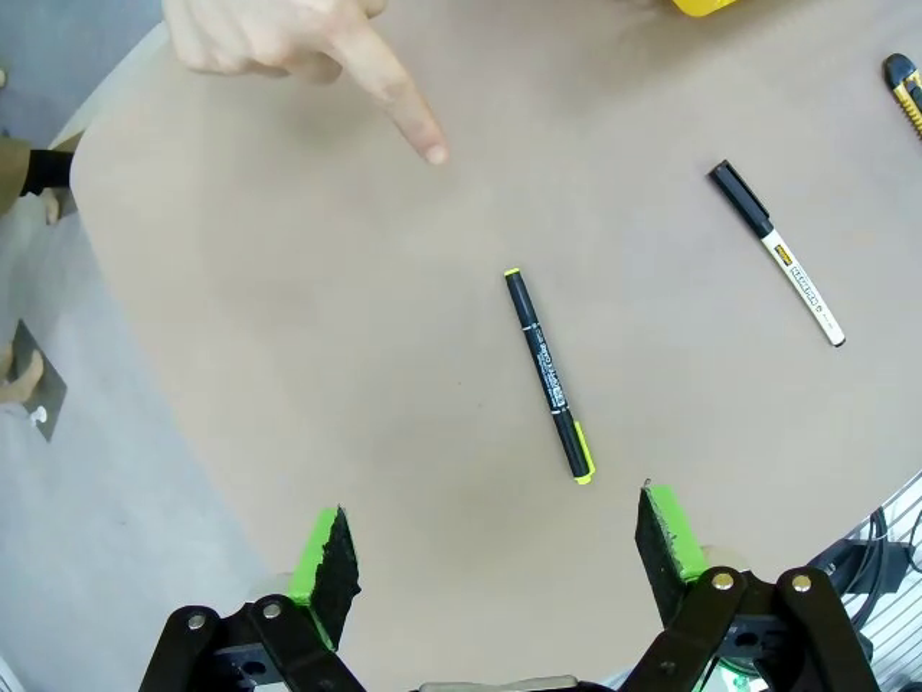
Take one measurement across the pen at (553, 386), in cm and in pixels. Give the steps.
Physical size ≈ 13.6 cm
Edges: (512, 268), (587, 482)
Size in pixels = √((587 - 512)² + (482 - 268)²) = 227 px
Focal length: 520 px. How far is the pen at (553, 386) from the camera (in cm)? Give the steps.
Distance from the camera = focal length · physical size / size in pixels = 520 · 13.6 / 227 = 31.2 cm
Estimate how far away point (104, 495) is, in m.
1.45
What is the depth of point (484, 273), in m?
0.31
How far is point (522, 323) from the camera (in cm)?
30.0
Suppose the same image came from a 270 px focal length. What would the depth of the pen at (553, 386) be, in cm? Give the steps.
Distance from the camera = focal length · physical size / size in pixels = 270 · 13.6 / 227 = 16.2 cm
